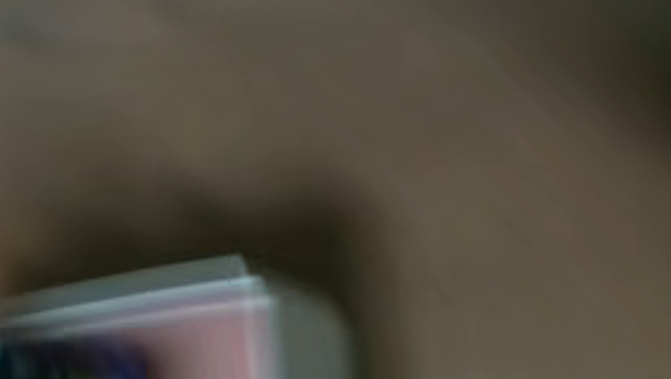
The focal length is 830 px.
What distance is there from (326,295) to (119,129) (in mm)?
143

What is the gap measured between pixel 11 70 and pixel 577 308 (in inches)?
12.72

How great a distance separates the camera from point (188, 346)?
39.1 cm

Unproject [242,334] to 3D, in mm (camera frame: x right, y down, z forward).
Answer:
(-39, 63, 383)

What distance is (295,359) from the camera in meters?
0.31

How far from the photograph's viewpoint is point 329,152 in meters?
0.40

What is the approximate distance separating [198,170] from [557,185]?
173 mm

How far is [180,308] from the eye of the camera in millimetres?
299

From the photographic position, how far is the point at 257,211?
1.313 ft

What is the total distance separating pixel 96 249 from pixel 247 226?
78 mm

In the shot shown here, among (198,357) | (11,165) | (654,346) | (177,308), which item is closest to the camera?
(177,308)

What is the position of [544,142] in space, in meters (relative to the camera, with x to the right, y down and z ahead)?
(0.093, -0.021, 0.360)

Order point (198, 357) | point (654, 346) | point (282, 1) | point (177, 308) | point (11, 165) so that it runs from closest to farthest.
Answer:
1. point (177, 308)
2. point (654, 346)
3. point (198, 357)
4. point (282, 1)
5. point (11, 165)

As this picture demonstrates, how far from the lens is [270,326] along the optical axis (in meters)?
0.29

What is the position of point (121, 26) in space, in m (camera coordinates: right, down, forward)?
(-0.111, -0.087, 0.456)

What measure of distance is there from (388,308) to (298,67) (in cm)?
12.8

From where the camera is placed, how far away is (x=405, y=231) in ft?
1.22

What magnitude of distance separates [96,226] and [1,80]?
108mm

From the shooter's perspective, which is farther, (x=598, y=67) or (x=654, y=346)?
(x=598, y=67)

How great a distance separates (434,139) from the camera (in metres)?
0.38

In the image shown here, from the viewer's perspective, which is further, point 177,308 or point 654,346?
point 654,346

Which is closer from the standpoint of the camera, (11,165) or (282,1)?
(282,1)

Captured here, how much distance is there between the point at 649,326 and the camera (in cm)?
32.6
